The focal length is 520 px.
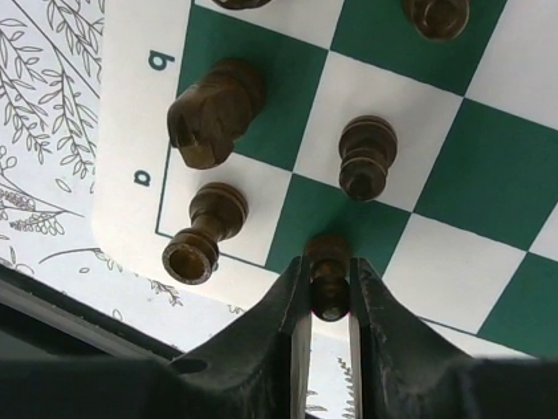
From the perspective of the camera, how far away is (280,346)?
0.282ft

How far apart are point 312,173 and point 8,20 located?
9.3cm

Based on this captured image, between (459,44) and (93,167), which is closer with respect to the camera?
(459,44)

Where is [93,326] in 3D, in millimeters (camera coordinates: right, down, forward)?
(-70, 45, 206)

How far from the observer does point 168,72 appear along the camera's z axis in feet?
0.476

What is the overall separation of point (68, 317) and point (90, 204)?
0.056 meters

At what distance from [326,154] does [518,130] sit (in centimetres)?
5.3

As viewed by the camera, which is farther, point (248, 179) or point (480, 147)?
point (248, 179)

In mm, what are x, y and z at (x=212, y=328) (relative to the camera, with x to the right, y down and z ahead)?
(-24, 43, 193)

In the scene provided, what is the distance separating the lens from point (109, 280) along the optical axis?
0.191m

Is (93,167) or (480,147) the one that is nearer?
(480,147)

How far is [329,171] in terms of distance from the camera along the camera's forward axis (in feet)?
0.492

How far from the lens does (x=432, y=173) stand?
14.3cm

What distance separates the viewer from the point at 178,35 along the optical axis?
0.139 m

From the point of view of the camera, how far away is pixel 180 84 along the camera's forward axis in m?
0.146

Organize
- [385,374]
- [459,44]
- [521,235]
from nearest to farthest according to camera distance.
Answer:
[385,374] < [459,44] < [521,235]

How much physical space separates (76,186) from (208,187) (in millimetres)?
46

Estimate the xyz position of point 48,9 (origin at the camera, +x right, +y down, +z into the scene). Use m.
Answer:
(-0.062, -0.054, 0.145)

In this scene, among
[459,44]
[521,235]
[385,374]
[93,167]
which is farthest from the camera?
[93,167]

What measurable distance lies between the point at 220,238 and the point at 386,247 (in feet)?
0.165

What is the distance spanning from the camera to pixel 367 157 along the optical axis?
0.124m

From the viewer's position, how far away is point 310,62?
0.135 meters

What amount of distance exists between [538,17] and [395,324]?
82 millimetres
